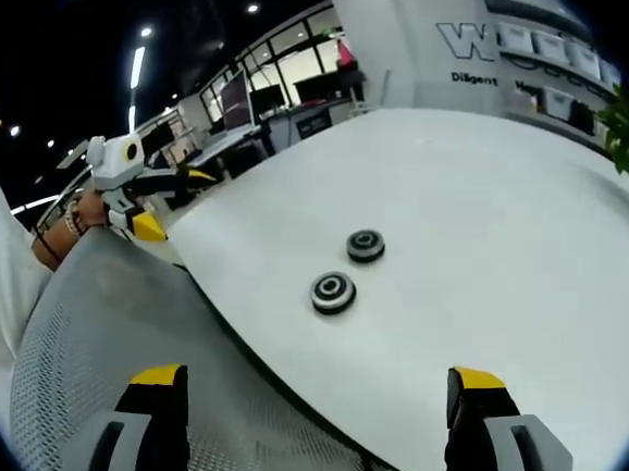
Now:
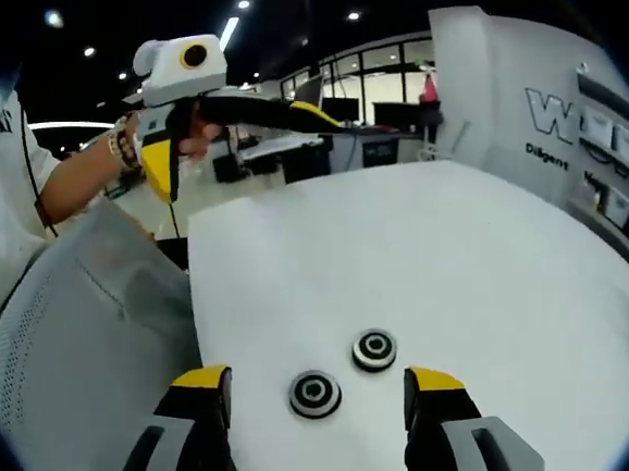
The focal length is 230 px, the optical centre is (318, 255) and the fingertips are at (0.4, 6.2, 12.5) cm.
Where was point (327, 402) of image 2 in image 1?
[344, 292]
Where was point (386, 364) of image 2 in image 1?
[378, 252]
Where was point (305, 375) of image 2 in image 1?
[319, 279]
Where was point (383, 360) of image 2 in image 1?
[374, 249]
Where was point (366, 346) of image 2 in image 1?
[356, 242]
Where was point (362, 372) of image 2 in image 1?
[362, 265]
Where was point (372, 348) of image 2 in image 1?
[362, 242]
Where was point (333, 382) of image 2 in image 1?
[344, 276]
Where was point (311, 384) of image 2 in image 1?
[327, 282]
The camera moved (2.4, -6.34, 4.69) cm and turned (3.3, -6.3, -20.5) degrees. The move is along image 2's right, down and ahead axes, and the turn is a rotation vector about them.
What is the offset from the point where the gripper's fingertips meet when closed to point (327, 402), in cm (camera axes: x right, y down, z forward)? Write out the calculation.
Same point in image 1: (344, 292)
Lens distortion: too large to triangulate
Depth by eye ≈ 15.9 cm
Right of the camera ≈ 0.8 cm
Down from the camera ≈ 11.8 cm
From the fingertips = (right, down, depth) − fingertips = (0.8, 11.8, 15.9) − (0.4, 6.2, 12.5) = (0.4, 5.6, 3.4) cm
Is that point where the fingertips would close? no
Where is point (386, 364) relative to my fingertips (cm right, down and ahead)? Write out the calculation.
Same point in image 1: (378, 252)
Lens distortion: too large to triangulate
Depth by eye ≈ 18.7 cm
Right of the camera ≈ 6.2 cm
Down from the camera ≈ 10.0 cm
From the fingertips = (right, down, depth) − fingertips = (6.2, 10.0, 18.7) − (0.4, 6.2, 12.5) = (5.8, 3.8, 6.2) cm
Is that point where the fingertips would close? no
